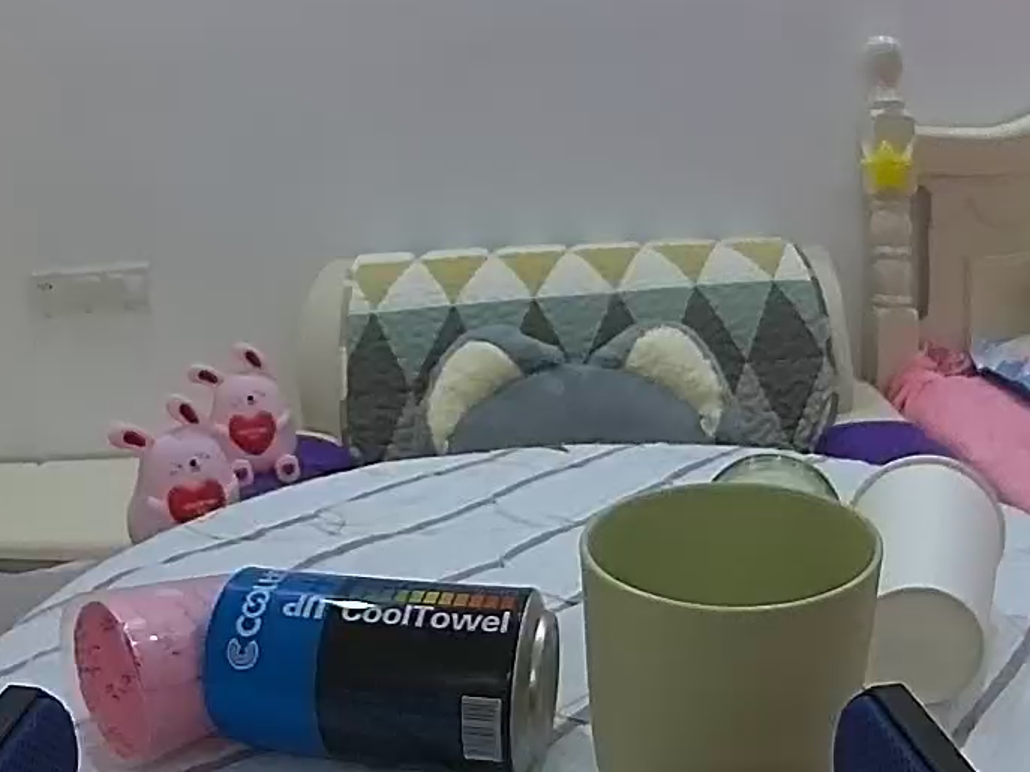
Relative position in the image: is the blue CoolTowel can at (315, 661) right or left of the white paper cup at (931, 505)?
Left

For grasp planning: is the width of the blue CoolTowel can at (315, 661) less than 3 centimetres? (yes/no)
No

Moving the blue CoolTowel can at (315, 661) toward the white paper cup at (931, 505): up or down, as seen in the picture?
Up

